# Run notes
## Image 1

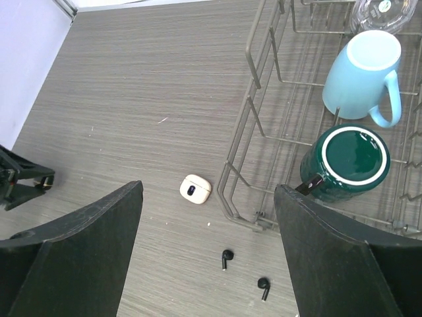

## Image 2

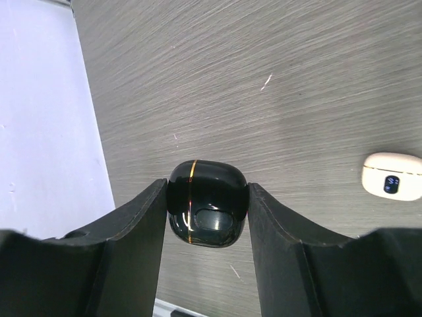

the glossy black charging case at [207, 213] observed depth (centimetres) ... 13.6
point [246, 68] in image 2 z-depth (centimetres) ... 34.4
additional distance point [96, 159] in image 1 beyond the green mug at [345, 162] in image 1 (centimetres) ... 27.8
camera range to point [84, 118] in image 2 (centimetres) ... 62.9
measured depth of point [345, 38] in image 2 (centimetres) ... 27.0
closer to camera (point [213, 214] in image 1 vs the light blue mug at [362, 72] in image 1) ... light blue mug at [362, 72] in image 1
